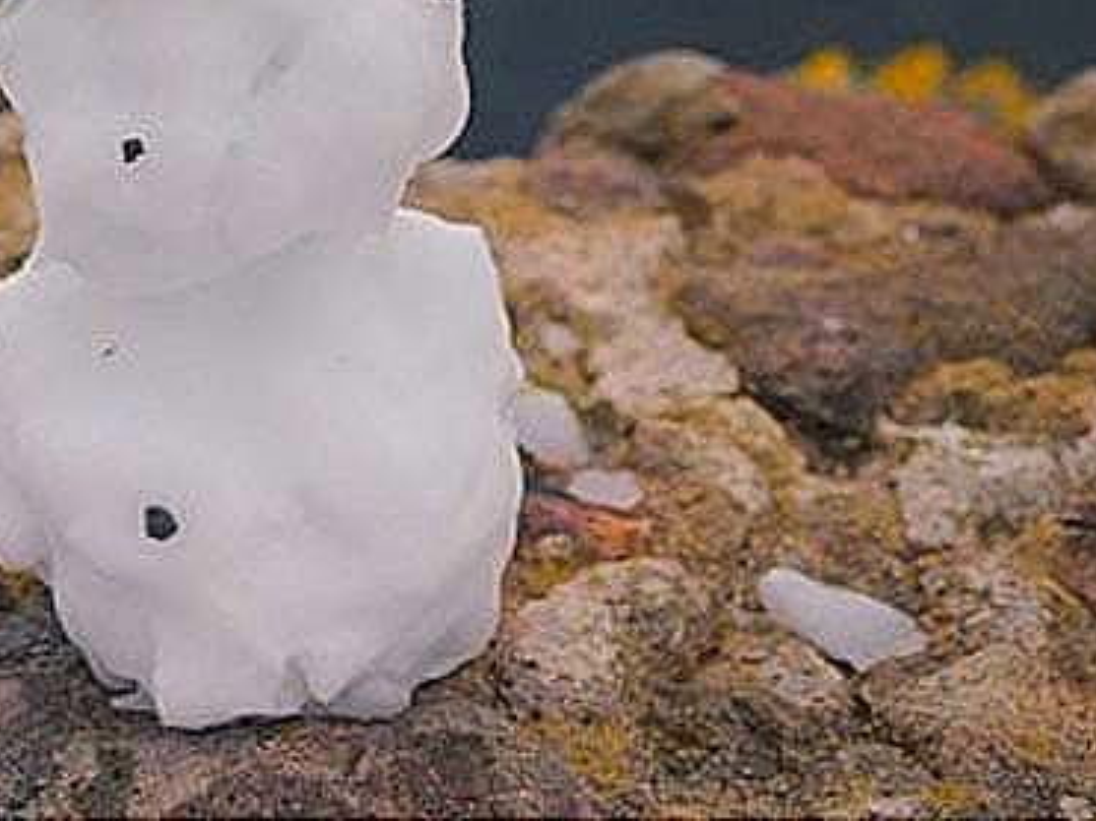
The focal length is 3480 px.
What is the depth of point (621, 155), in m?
1.15
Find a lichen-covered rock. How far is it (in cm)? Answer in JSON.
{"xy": [902, 296], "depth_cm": 99.7}
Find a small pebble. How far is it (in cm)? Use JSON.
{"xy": [840, 618], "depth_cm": 82.2}
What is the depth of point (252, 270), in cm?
76.4
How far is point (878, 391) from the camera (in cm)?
95.1
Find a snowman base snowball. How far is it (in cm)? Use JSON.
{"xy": [258, 473], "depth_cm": 74.2}
